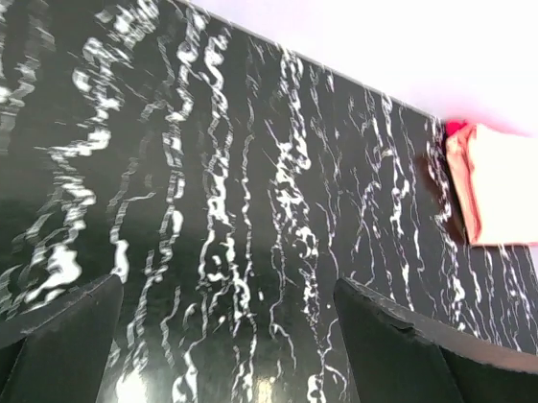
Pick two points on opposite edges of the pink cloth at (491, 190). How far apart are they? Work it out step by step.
Real size ≈ 22.1 cm
Edges: (491, 130), (491, 245)
Size in pixels = 245 − 130 = 115 px
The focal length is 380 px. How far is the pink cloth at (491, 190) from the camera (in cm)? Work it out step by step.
Depth = focal length × real size / size in pixels = 380 × 22.1 / 115 = 73.0 cm
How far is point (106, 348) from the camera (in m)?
0.13
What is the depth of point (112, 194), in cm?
40.1
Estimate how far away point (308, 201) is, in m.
0.53
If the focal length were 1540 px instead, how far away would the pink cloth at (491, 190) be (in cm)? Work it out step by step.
Depth = focal length × real size / size in pixels = 1540 × 22.1 / 115 = 295.9 cm
